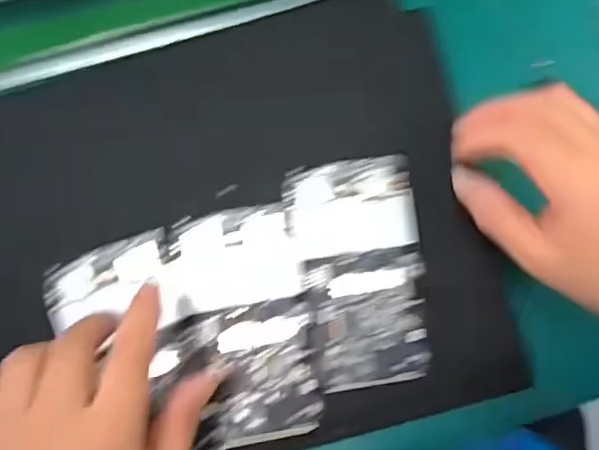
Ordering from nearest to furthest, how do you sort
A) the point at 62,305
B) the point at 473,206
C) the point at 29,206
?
the point at 473,206
the point at 62,305
the point at 29,206

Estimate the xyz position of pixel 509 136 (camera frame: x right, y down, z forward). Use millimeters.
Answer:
(100, -41, 287)

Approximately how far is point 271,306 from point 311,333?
28 mm

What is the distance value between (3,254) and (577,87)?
1.264 feet

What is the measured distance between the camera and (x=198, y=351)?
0.350m

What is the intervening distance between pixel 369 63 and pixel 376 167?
0.320ft

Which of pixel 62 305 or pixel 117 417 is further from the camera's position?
pixel 62 305

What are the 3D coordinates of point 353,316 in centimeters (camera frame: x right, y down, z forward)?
(3.2, 5.4, 35.3)

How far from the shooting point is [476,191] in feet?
1.023

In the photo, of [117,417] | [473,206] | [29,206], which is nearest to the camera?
[117,417]

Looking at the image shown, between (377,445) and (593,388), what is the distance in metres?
0.145

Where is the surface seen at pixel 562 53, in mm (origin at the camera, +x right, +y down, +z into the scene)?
(172, -111, 396)

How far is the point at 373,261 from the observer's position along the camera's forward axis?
361 millimetres

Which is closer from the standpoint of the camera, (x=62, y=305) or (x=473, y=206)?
(x=473, y=206)

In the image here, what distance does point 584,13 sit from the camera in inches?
15.68

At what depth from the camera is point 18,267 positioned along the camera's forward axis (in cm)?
42.3

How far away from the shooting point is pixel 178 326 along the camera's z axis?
0.350 m

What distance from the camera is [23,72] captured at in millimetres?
431

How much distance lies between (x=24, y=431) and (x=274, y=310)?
0.456 ft

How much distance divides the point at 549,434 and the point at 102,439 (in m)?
0.457

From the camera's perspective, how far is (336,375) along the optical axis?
0.346 meters

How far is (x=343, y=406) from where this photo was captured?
0.351m
